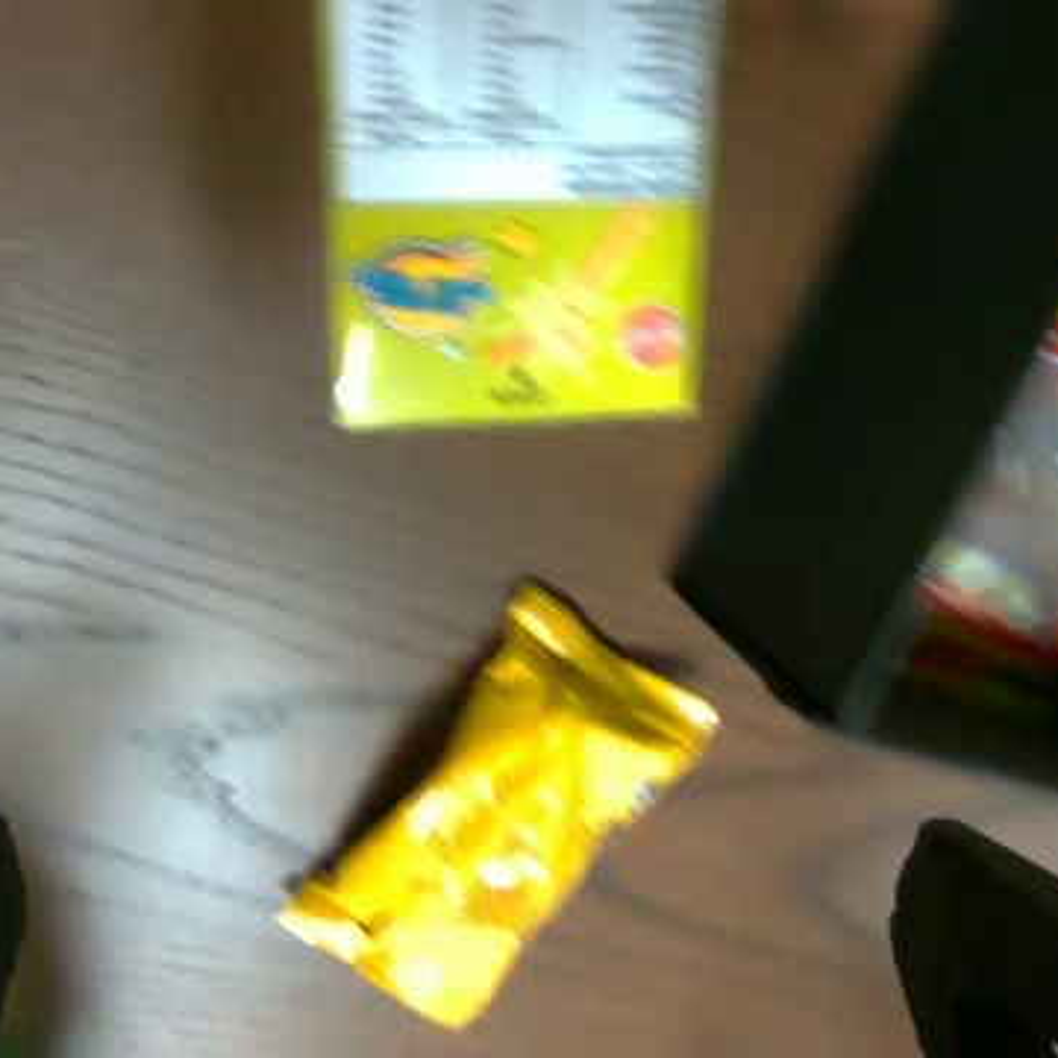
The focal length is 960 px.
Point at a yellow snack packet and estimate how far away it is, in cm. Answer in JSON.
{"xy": [583, 730], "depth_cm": 24.8}
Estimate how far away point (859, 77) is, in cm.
22.8
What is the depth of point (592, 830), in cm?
25.7
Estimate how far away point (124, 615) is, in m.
0.238
